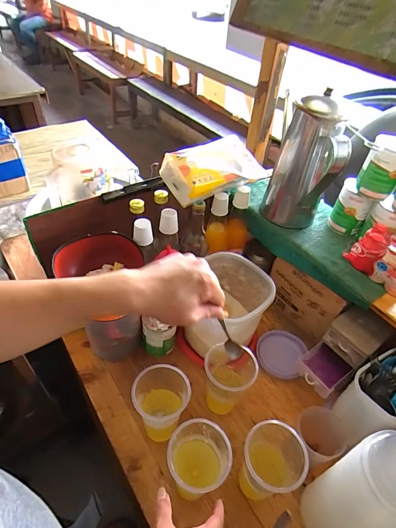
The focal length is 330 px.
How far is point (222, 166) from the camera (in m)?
0.643
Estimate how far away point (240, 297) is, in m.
0.620
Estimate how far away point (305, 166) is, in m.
0.619
